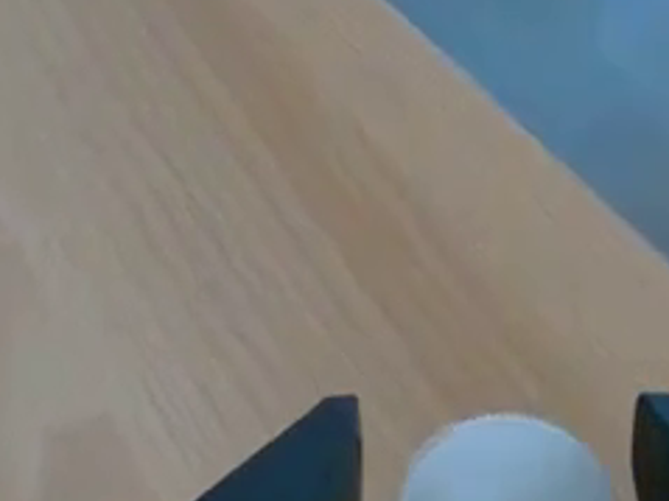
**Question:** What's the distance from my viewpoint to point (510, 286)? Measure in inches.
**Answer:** 7.5 in.

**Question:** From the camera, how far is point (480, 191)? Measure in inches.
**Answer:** 8.2 in.

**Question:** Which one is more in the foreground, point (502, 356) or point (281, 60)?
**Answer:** Point (502, 356).

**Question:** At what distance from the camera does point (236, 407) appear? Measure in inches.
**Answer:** 7.2 in.

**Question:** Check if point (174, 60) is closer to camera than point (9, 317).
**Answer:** No.

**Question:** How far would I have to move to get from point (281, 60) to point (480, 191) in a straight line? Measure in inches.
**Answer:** 2.7 in.

